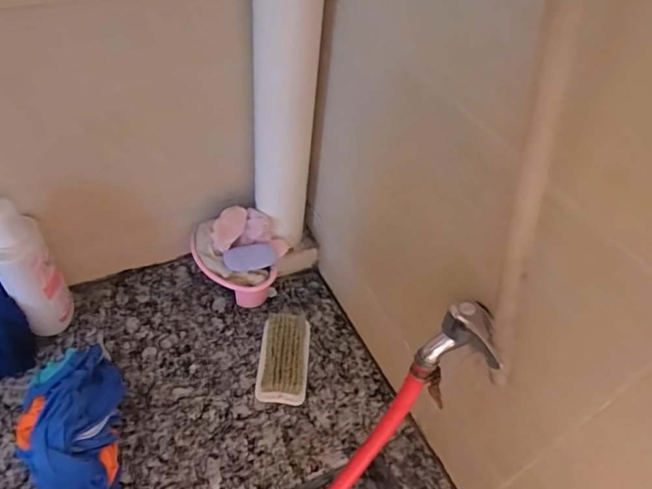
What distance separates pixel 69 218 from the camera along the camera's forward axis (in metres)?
0.661

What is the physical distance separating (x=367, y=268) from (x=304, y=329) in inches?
5.04

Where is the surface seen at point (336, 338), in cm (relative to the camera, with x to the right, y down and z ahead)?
(1.5, 14.3, 73.4)

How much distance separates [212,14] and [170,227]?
12.19 inches

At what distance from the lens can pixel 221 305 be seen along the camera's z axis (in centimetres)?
75.0

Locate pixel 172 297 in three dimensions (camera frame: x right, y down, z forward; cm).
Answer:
(-23.8, 8.4, 75.1)

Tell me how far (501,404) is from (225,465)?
33.2cm

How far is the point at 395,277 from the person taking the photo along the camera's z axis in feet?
2.310

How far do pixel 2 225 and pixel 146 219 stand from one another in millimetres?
204

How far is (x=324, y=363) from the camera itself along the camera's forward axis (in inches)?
27.61

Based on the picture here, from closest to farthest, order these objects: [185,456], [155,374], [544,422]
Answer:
1. [544,422]
2. [185,456]
3. [155,374]

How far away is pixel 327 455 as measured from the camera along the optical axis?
2.001ft

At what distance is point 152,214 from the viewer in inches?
28.70

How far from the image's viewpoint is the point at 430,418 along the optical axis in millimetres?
614

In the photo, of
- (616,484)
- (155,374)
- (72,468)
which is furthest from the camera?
(155,374)

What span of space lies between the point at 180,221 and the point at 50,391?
30.7 cm

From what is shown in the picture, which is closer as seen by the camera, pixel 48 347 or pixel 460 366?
pixel 460 366

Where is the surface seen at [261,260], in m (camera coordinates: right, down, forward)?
(-0.095, 0.026, 0.715)

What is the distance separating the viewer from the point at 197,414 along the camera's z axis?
0.622 metres

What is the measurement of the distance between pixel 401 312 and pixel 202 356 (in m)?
0.289

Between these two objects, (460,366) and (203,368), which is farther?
(203,368)

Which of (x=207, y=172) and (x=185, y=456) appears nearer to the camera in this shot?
(x=185, y=456)

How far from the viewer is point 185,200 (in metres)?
0.746
